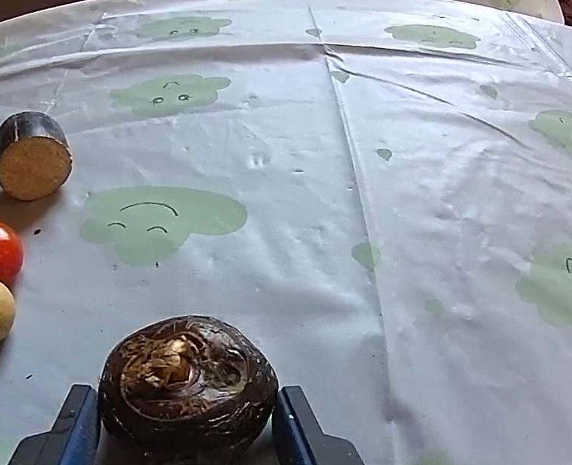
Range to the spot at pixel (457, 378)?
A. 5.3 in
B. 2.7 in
A. 5.3 in
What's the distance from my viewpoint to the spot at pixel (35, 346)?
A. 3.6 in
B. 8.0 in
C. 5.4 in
C. 5.4 in
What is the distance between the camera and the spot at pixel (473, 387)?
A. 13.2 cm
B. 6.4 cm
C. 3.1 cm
A. 13.2 cm
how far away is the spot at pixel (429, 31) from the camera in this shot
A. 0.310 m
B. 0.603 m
A. 0.310 m
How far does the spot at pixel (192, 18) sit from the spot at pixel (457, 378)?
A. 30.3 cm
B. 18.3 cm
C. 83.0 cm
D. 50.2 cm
A. 30.3 cm
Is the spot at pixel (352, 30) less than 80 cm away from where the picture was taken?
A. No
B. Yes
B. Yes
